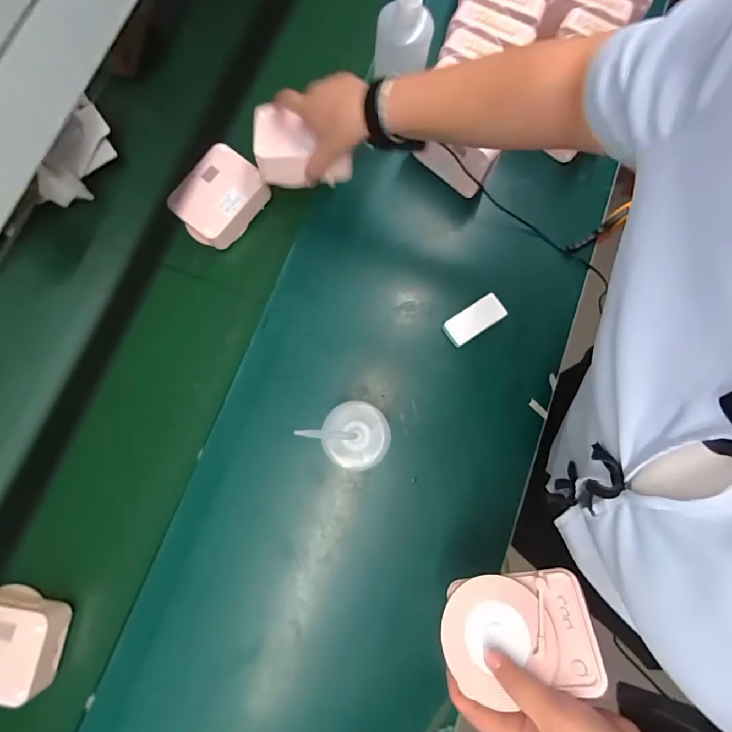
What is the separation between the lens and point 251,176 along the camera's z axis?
0.60 m

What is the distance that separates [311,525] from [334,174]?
0.47 m

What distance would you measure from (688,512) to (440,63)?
0.62 meters

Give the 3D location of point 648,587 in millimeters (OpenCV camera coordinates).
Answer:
(166, 130, 241)

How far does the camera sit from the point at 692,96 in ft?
0.74

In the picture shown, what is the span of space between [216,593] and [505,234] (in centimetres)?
67.9

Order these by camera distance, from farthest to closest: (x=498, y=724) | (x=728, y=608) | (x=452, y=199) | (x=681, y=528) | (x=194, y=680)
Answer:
(x=452, y=199)
(x=194, y=680)
(x=498, y=724)
(x=681, y=528)
(x=728, y=608)

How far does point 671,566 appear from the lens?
22.5 centimetres

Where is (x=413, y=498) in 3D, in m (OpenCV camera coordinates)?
(0.065, 0.184, 0.567)

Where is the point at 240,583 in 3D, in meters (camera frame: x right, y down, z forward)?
(-0.167, 0.290, 0.547)

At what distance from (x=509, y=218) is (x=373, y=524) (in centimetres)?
50.7

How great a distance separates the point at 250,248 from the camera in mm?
655

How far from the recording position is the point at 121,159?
65.3cm

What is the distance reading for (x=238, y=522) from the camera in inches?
22.12

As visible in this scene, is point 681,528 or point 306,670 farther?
point 306,670

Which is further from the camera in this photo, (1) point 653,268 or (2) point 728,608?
(1) point 653,268

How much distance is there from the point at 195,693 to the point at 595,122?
76.0 cm

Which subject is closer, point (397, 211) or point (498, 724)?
point (498, 724)

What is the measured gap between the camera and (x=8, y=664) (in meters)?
0.47

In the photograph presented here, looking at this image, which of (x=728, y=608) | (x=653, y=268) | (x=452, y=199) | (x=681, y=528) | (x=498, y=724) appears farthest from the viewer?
(x=452, y=199)

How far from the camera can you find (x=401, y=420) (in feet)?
1.97

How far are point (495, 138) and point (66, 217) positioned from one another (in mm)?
620

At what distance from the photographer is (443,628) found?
1.282 ft
